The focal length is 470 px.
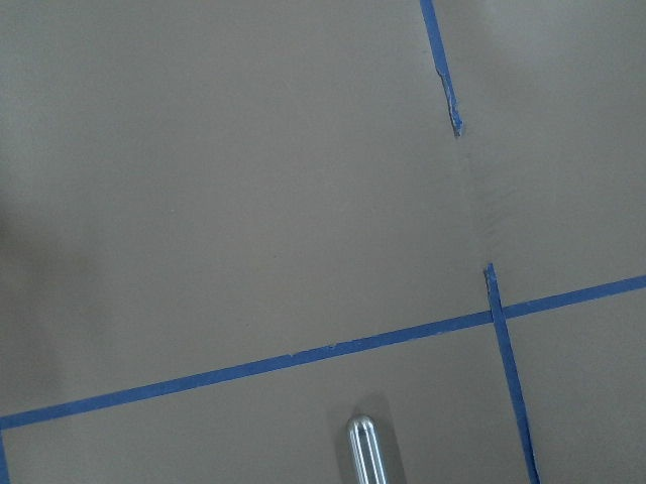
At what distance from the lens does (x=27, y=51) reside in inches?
14.81

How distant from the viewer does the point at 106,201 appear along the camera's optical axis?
1.217 ft

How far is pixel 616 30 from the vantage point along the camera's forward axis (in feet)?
1.277

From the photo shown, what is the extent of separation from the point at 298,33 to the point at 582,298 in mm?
315

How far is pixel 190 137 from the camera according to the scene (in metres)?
0.375

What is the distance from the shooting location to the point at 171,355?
1.198 ft

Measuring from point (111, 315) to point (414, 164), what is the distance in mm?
267

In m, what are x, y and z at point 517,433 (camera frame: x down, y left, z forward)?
(0.148, -0.152, 0.369)

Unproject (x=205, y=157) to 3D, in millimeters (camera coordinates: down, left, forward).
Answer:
(-70, 94, 375)

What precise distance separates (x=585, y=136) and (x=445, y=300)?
178 millimetres

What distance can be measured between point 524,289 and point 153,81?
34.1cm

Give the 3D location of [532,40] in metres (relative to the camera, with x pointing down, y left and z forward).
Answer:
(-0.169, -0.172, 0.387)

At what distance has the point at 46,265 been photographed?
1.203 ft

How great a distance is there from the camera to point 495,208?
378mm

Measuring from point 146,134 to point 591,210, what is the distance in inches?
14.32

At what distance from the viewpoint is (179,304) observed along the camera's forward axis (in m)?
0.368

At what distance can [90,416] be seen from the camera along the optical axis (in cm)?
36.1

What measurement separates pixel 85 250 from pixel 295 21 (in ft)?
0.817
